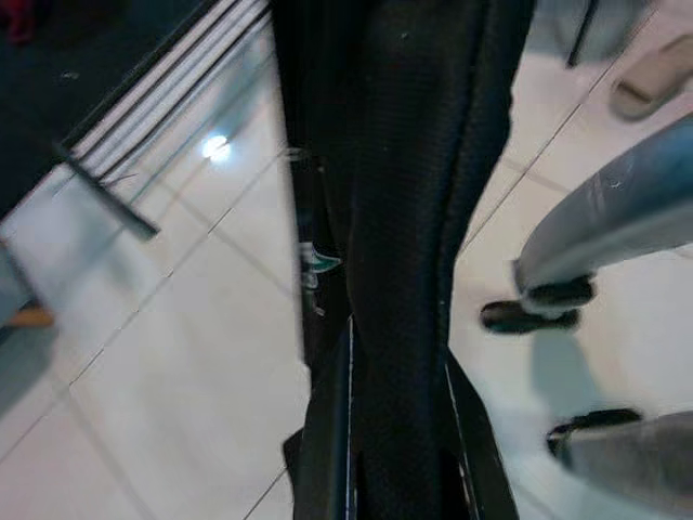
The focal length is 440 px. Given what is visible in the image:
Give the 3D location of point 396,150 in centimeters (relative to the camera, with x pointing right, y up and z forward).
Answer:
(0.7, 1.7, 6.9)

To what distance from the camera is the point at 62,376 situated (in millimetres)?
1050

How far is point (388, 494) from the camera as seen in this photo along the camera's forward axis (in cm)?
6.6

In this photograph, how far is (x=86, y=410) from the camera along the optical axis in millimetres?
1006

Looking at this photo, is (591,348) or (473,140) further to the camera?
(591,348)

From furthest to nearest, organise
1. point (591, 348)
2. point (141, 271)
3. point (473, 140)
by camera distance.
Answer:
point (141, 271) > point (591, 348) > point (473, 140)

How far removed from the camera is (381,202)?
0.069 m

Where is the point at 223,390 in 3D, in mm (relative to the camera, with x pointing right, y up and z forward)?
(-266, -281, 943)

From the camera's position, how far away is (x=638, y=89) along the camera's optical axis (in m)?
0.986

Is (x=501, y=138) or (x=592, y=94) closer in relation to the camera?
(x=501, y=138)

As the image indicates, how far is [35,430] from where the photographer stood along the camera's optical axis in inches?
40.05

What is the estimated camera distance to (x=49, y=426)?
3.322 ft

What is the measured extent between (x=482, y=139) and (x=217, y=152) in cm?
120.4

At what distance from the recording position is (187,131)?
4.036ft

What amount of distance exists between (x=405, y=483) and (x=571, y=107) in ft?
3.743

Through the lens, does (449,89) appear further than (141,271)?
No

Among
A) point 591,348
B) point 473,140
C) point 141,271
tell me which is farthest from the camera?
point 141,271

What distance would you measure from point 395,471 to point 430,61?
0.062 metres

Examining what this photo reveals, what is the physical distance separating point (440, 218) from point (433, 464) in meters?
0.037

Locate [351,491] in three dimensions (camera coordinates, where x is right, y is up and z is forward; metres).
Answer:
(0.000, -0.034, 0.064)

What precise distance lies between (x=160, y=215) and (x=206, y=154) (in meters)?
0.200

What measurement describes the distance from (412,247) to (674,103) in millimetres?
1198

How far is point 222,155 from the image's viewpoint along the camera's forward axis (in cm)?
116.8
